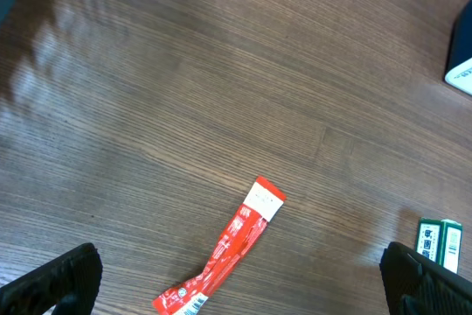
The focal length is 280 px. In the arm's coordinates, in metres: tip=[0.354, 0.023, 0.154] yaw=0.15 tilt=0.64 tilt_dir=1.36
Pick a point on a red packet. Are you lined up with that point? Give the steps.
Red packet: at (183, 298)
Going straight down, the gripper lands at: (192, 220)
Gap right in the image ≈ -0.008 m
Gap up in the image ≈ -0.065 m
Image right, in the arm's axes = (cos(yaw), sin(yaw)) = (cos(0.15), sin(0.15)) = (0.989, 0.149)
Image up, in the arm's axes = (-sin(yaw), cos(yaw)) = (-0.149, 0.989)
Move = gap right × image right + gap up × image up = -0.008 × (0.989, 0.149) + (-0.065) × (-0.149, 0.989) = (0.002, -0.065) m
Target = tip + move = (0.354, 0.023) + (0.002, -0.065) = (0.356, -0.042) m
Distance to move = √(0.002² + (-0.065)²) = 0.065 m
Lined up (within 0.02 m)? 0.065 ≥ 0.02, so no
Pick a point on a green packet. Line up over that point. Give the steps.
Green packet: at (439, 234)
Going straight down, the gripper lands at: (192, 220)
Gap right in the image ≈ 0.252 m
Gap up in the image ≈ -0.016 m
Image right, in the arm's axes = (cos(yaw), sin(yaw)) = (cos(0.15), sin(0.15)) = (0.989, 0.149)
Image up, in the arm's axes = (-sin(yaw), cos(yaw)) = (-0.149, 0.989)
Move = gap right × image right + gap up × image up = 0.252 × (0.989, 0.149) + (-0.016) × (-0.149, 0.989) = (0.252, 0.022) m
Target = tip + move = (0.354, 0.023) + (0.252, 0.022) = (0.606, 0.045) m
Distance to move = √(0.252² + 0.022²) = 0.253 m
Already lined up (within 0.02 m)? 0.253 ≥ 0.02, so no
